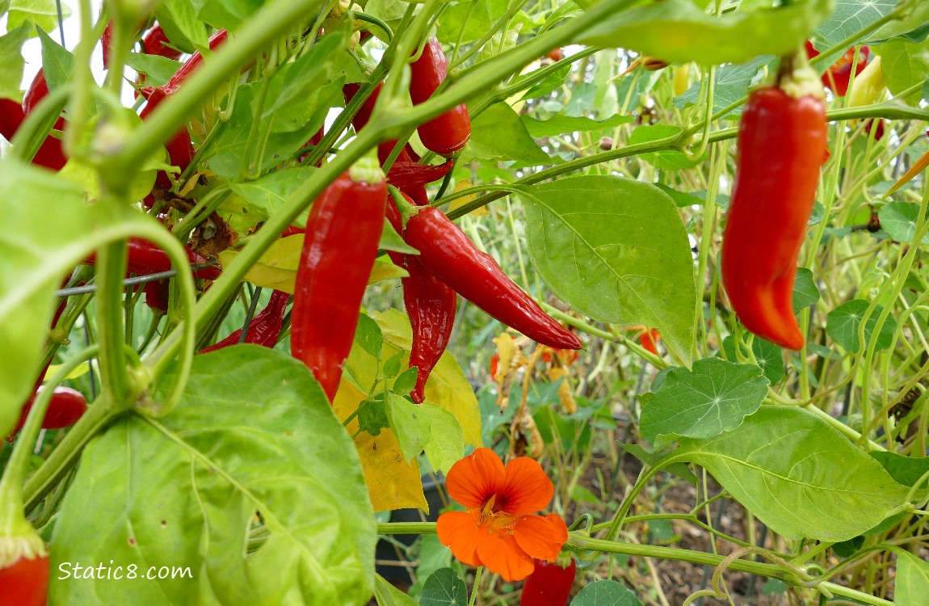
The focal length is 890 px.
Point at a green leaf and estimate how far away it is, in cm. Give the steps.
Location: (797, 475)
Edge pixels: (682, 438), (899, 505)
Size in the image = sqrt((899 - 682)^2 + (505 - 438)^2) = 227 px
True size: about 7.7 cm
Depth = focal length * true size / size in the image = 890 * 7.7 / 227 = 30.2 cm
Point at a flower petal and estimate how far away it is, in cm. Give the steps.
Location: (476, 477)
Edge pixels: (451, 497), (499, 458)
Size in the image = sqrt((499 - 451)^2 + (497 - 458)^2) = 62 px
True size: about 2.5 cm
Depth = focal length * true size / size in the image = 890 * 2.5 / 62 = 35.9 cm
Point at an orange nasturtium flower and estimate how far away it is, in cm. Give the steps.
Location: (501, 515)
Edge pixels: (463, 458), (533, 567)
Size in the image = sqrt((533 - 463)^2 + (567 - 458)^2) = 130 px
True size: about 5.1 cm
Depth = focal length * true size / size in the image = 890 * 5.1 / 130 = 34.9 cm
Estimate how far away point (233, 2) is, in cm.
21.5
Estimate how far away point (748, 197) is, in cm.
19.8
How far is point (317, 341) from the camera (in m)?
0.228
